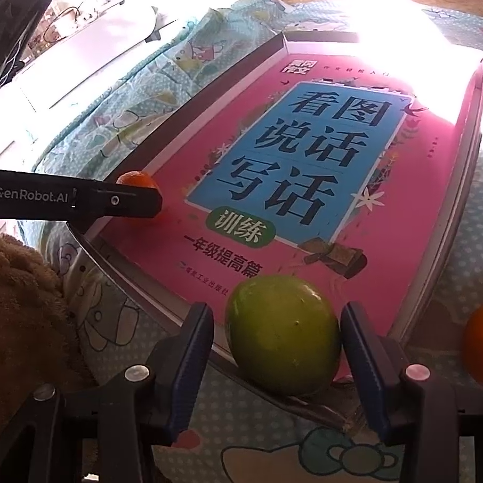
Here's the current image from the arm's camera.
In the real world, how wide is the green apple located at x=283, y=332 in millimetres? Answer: Roughly 37 mm.
